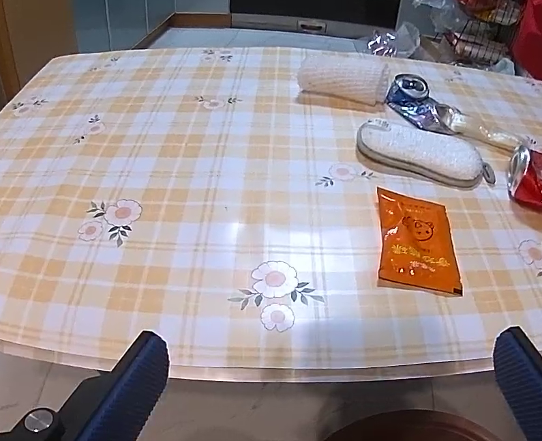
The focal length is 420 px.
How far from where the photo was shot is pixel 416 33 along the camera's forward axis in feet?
4.981

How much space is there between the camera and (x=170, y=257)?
0.366 m

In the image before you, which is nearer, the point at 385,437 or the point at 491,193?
the point at 385,437

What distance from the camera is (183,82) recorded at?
0.605 meters

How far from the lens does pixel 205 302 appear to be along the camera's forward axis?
1.094ft

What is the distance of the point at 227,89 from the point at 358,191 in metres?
0.273

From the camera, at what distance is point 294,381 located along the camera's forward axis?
292 mm

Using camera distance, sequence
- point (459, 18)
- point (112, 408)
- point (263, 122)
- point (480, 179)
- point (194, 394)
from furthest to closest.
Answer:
point (459, 18), point (194, 394), point (263, 122), point (480, 179), point (112, 408)

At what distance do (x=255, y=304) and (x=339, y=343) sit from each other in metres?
0.074

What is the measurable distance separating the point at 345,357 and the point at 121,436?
0.240 meters

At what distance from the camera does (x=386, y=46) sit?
1.441 meters

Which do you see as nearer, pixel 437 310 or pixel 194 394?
pixel 437 310

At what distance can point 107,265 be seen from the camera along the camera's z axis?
0.357 meters

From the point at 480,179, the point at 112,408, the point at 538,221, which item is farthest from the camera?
the point at 480,179

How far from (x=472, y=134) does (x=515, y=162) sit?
0.347ft

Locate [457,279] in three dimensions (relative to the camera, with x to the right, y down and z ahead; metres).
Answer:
(0.165, 0.054, 0.345)

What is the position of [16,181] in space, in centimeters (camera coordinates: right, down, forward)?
(-31.2, -4.4, 44.0)

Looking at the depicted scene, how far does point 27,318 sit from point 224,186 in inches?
9.31

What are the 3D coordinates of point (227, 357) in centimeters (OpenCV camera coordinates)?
(-3.4, 10.1, 29.9)

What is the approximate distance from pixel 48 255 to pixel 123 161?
0.491ft

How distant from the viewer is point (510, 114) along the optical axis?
0.581 meters

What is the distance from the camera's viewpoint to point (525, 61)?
3.077ft

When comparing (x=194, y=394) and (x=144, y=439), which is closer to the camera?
(x=144, y=439)
